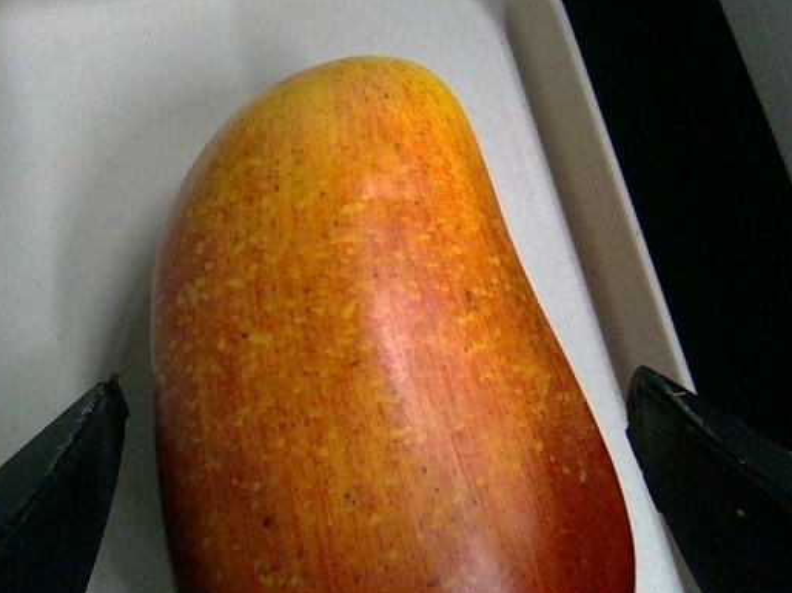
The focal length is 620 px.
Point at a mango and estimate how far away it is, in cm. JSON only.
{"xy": [381, 367], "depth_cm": 7.0}
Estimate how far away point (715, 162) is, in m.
0.15
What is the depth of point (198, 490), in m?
0.07
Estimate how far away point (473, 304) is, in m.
0.08
